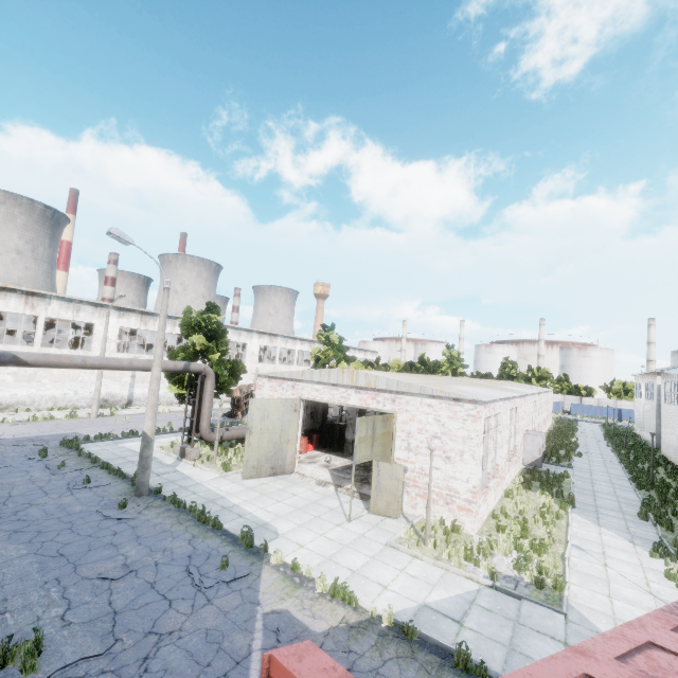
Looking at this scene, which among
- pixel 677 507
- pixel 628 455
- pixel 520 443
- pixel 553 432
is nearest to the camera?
pixel 677 507

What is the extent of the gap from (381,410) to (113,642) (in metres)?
11.1

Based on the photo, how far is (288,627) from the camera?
7.46 m

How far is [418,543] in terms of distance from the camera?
37.8 ft

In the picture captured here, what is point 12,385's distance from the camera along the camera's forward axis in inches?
1065

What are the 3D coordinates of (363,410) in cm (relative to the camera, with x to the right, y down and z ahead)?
(216, 621, 2944)

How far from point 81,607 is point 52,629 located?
661 mm

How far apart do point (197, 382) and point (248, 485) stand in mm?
7461

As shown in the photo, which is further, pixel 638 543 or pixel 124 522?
pixel 638 543

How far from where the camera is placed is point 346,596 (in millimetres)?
8359

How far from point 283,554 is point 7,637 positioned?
19.1 ft

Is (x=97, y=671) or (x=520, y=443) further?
(x=520, y=443)

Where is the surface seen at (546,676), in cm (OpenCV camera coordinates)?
(191, 312, 313)

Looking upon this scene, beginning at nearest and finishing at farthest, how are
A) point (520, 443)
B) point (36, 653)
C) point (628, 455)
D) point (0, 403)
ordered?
point (36, 653)
point (520, 443)
point (0, 403)
point (628, 455)

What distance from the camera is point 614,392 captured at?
70625 millimetres

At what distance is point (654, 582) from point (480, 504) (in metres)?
5.17

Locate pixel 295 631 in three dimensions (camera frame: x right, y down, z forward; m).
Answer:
(-0.96, 6.41, 7.41)

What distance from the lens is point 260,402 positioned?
16.8 metres

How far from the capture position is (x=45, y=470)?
51.0ft

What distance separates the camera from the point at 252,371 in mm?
47062

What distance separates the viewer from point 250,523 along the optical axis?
39.8 ft

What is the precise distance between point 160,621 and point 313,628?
10.9ft
